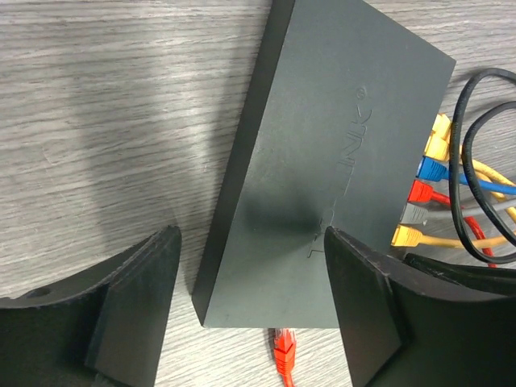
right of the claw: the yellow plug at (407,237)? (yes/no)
yes
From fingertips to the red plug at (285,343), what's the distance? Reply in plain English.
roughly 0.079m
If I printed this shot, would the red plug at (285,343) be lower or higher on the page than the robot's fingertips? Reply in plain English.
In the shot, the red plug at (285,343) appears lower than the robot's fingertips.
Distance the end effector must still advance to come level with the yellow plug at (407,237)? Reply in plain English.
About 0.022m, forward only.
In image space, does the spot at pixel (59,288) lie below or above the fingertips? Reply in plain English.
The spot at pixel (59,288) appears below the fingertips in the photo.
